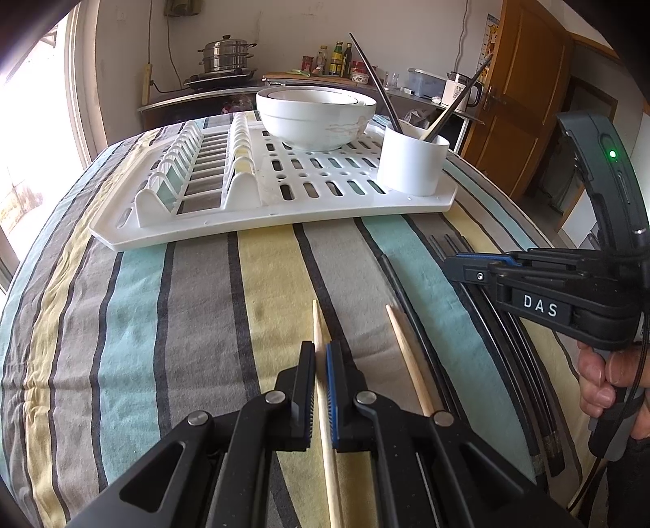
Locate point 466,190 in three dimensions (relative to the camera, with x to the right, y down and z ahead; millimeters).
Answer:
(206, -134, 297)

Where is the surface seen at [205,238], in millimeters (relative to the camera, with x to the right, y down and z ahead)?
(-90, -35, 176)

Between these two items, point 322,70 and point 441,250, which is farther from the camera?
point 322,70

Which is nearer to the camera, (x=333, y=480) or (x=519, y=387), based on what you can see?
(x=333, y=480)

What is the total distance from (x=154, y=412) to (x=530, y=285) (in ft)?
0.640

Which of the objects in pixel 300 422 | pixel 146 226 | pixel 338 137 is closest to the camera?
pixel 300 422

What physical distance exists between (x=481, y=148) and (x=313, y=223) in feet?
5.457

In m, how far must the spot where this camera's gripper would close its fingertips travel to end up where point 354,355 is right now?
0.019

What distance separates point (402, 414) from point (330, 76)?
140.2 centimetres

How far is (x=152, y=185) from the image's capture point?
0.556 ft

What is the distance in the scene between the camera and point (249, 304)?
146 mm

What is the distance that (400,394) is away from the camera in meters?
0.121

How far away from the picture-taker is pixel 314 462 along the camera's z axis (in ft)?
0.312

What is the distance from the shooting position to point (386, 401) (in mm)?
77

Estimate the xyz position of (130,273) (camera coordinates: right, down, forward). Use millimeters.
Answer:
(-145, -8, 148)

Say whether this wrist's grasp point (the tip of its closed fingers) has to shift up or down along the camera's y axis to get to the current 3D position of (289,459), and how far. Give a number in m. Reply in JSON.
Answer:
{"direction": "down", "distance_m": 0.047}

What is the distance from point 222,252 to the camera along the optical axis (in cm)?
16.9

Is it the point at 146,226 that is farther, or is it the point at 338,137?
the point at 338,137

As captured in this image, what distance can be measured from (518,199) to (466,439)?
2338 millimetres

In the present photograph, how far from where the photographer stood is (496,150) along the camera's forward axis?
1.203 metres

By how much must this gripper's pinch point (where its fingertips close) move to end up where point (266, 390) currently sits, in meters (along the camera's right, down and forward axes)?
(-0.028, 0.018, -0.015)

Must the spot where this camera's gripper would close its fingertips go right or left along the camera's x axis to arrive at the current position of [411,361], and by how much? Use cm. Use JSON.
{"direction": "right", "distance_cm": 5.1}

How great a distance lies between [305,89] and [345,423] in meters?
0.397

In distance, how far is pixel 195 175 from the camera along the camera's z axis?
23.3cm

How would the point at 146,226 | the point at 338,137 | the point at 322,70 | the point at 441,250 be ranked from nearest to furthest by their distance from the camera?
the point at 146,226 < the point at 441,250 < the point at 338,137 < the point at 322,70

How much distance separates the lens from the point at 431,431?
6.4 centimetres

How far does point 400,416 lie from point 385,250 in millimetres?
140
